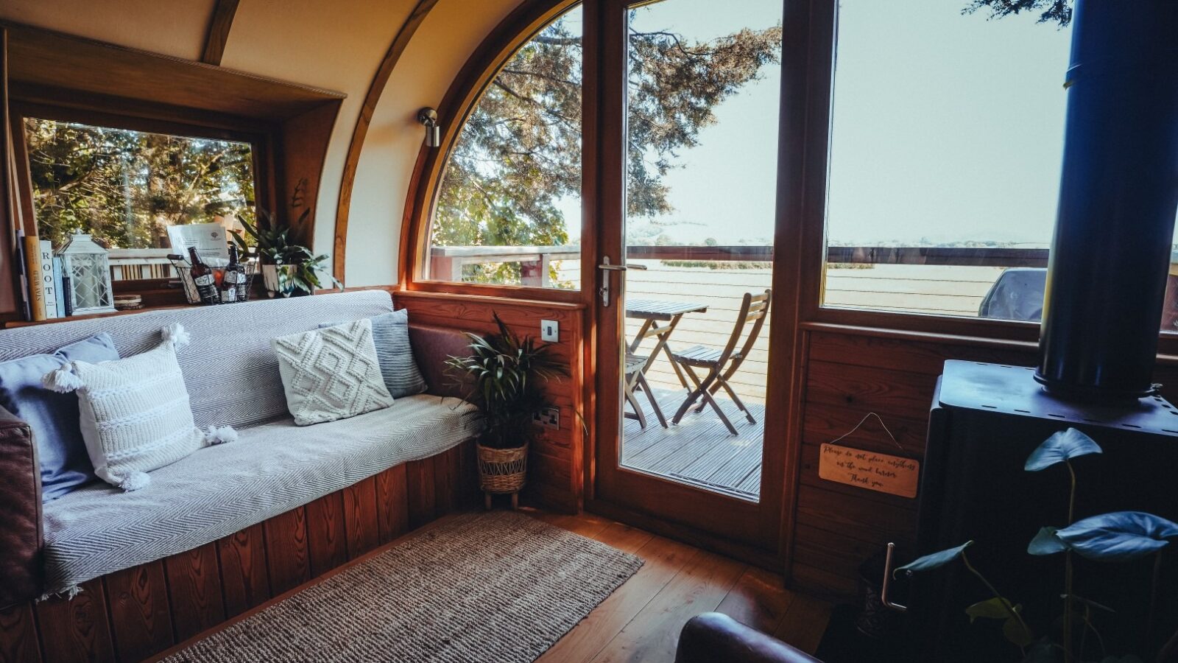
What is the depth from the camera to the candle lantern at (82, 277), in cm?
225.2
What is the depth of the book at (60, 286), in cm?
215.0
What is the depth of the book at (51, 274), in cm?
210.9
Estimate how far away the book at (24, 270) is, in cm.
203.9
